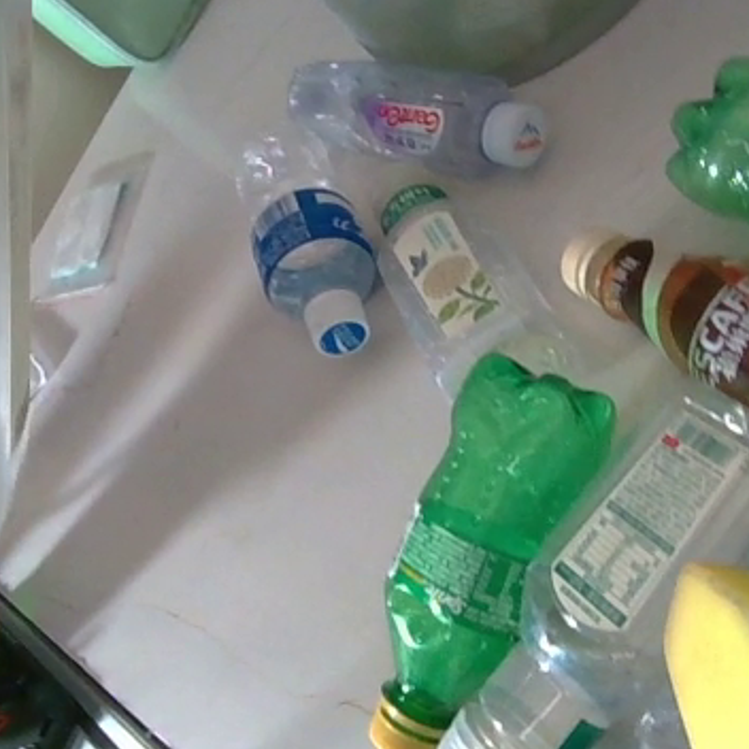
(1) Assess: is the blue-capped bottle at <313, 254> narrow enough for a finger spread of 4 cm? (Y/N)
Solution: N
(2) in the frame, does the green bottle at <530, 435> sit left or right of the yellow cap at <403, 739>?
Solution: right
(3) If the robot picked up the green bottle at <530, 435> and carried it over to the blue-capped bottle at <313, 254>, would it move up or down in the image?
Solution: up
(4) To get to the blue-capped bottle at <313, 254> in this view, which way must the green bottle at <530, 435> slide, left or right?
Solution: left
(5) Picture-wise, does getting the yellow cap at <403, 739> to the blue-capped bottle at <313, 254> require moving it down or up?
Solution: up
